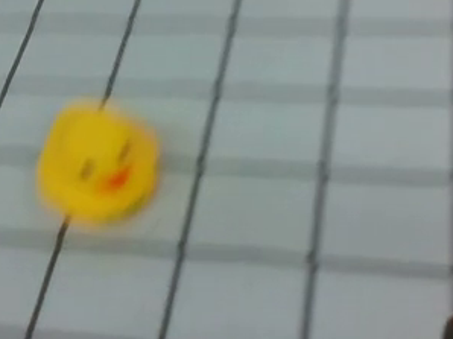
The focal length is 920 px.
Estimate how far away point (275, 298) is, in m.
0.33
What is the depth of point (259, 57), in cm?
40.3
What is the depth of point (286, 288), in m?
0.33
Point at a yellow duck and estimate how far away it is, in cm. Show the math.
Position in the image: (99, 158)
Endpoints: (47, 139), (150, 197)
Span in pixels = √((150 − 47)² + (197 − 139)²) = 118 px
Actual span ≈ 4.6 cm
Distance from the camera = focal length × actual span ÷ span in pixels = 920 × 4.6 ÷ 118 = 35.9 cm
